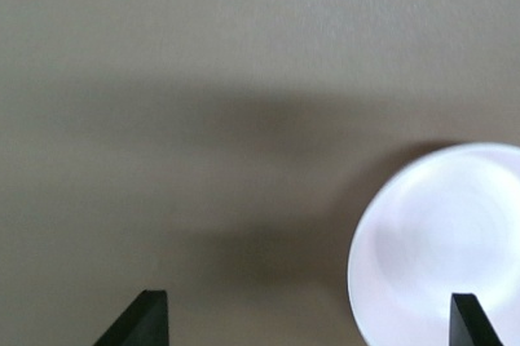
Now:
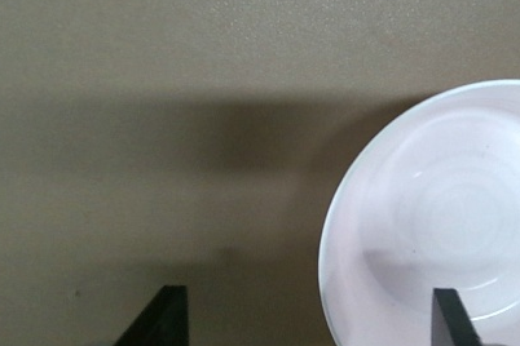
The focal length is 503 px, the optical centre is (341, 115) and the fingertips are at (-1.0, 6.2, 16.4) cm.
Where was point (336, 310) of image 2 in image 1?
[355, 292]
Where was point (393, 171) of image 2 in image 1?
[405, 195]
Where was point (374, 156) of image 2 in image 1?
[393, 185]
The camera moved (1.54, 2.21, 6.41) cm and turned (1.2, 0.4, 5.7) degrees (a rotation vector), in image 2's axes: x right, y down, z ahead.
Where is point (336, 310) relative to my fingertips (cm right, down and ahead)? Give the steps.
Match in image 1: (355, 292)
Lens distortion: small
Corrected for the turn = (355, 292) rotated by (-1.2, -0.4, -5.7) degrees = (370, 302)
Disparity in x = 370 - 336 = 34 px
Pixels from centre = 370 - 341 = 29 px
Depth = (focal length × move right - pixels from centre × move ahead) / disparity = (503 × 1.54 - 29 × 6.41) / 34 = (774.62 - 185.89) / 34 = 588.73 / 34 = 17.3 cm
Right of the camera = (x - centre x) × depth / focal length = (336 - 341) × 17.3 / 503 = -0.2 cm
Down from the camera = (y - centre y) × depth / focal length = (310 - 115) × 17.3 / 503 = 6.7 cm
Offset = (right, down, depth) - fingertips = (-0.2, 6.7, 17.3) - (-1.0, 6.2, 16.4) = (0.8, 0.5, 0.9) cm
Between the fingers? maybe
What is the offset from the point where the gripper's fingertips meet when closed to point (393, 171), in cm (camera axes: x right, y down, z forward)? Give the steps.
Match in image 1: (405, 195)
Lens distortion: small
Corrected for the turn = (405, 195) rotated by (-1.2, -0.4, -5.7) degrees = (410, 199)
Disparity in y = 199 - 171 = 28 px
Pixels from centre = 199 - 115 = 84 px
Depth = (focal length × move down - pixels from centre × move ahead) / disparity = (503 × 2.21 - 84 × 6.41) / 28 = (1111.63 - 538.44) / 28 = 573.19 / 28 = 20.5 cm
Right of the camera = (x - centre x) × depth / focal length = (393 - 341) × 20.5 / 503 = 2.1 cm
Down from the camera = (y - centre y) × depth / focal length = (171 - 115) × 20.5 / 503 = 2.3 cm
Offset = (right, down, depth) - fingertips = (2.1, 2.3, 20.5) - (-1.0, 6.2, 16.4) = (3.1, -3.9, 4.1) cm
Between the fingers? no
